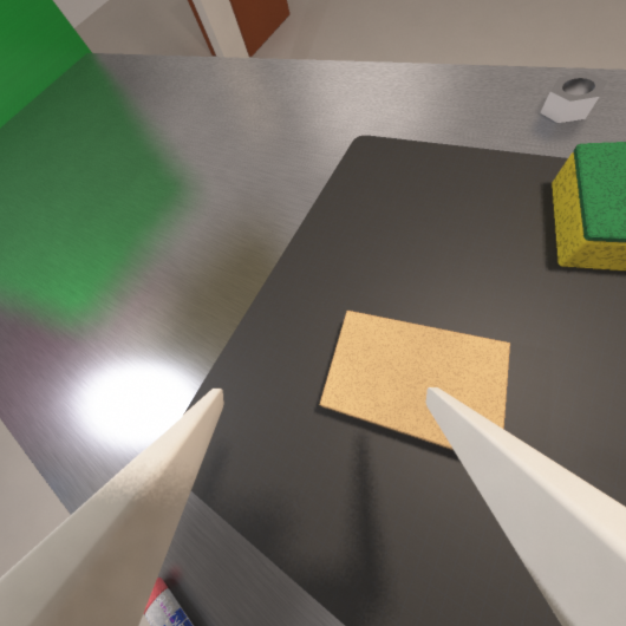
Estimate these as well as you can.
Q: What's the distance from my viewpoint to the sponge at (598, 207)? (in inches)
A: 7.7 inches.
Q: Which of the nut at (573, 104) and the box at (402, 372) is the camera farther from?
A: The nut.
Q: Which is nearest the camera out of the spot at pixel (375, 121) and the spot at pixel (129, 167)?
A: The spot at pixel (375, 121).
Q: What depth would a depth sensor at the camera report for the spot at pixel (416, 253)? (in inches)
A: 10.1 inches.
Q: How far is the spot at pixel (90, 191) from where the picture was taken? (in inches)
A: 16.6 inches.
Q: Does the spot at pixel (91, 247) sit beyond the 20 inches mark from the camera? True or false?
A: False.
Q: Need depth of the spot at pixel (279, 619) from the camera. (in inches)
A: 6.9 inches.
